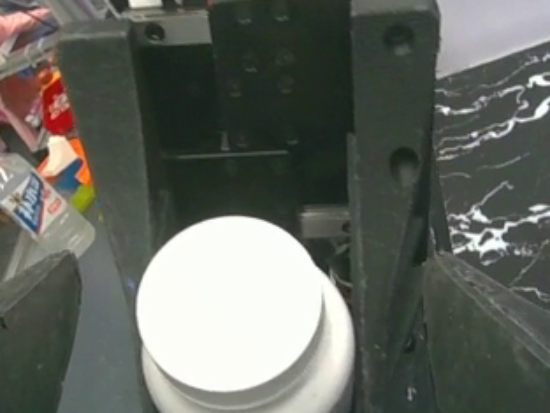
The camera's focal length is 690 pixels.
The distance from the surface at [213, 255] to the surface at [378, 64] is 0.068 meters.
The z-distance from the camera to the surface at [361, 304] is 0.181 meters.
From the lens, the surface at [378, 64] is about 0.177 meters away.
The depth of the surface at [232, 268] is 0.146 meters.
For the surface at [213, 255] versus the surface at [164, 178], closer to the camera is the surface at [213, 255].
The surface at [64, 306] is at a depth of 0.135 meters.
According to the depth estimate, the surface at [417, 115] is 0.180 meters from the camera.
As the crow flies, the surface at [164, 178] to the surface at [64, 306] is 0.073 meters.
